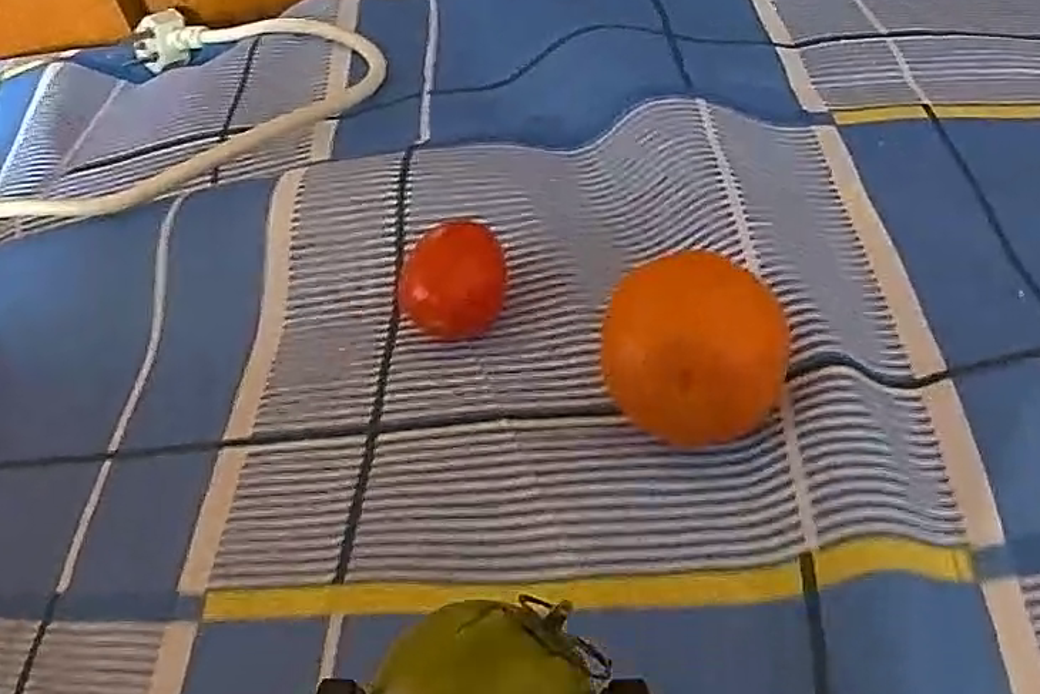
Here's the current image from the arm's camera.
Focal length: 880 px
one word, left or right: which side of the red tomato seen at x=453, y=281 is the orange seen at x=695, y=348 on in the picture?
right

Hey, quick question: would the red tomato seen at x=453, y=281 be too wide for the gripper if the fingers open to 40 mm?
nope

